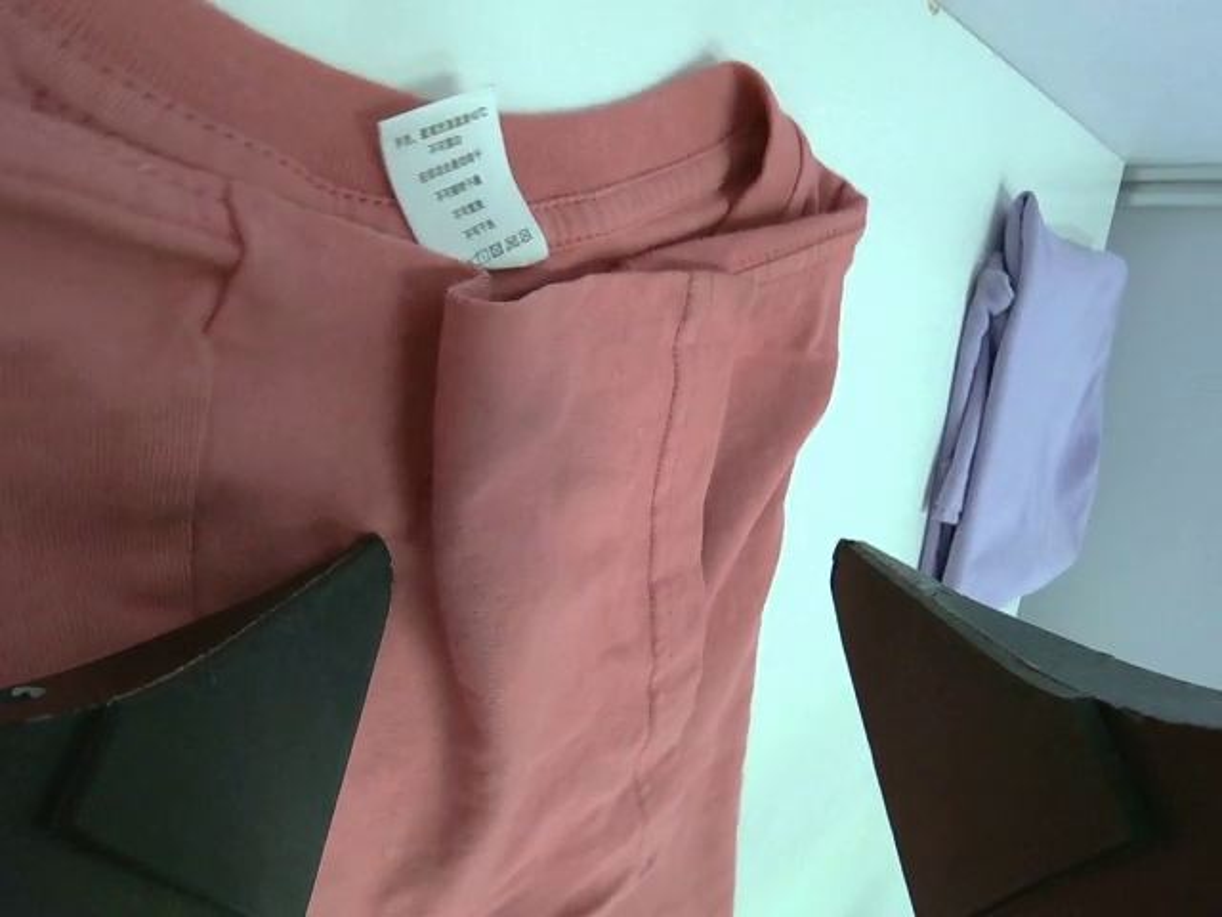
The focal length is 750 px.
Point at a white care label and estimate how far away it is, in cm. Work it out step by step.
Location: (459, 176)
Opposite edges: (430, 103), (487, 267)
Apparent size = √((487 − 430)² + (267 − 103)²) = 174 px
Real size ≈ 3.1 cm
Depth = focal length × real size / apparent size = 750 × 3.1 / 174 = 13.4 cm
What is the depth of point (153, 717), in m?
0.07
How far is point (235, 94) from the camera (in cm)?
11.6
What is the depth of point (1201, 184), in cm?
56.0
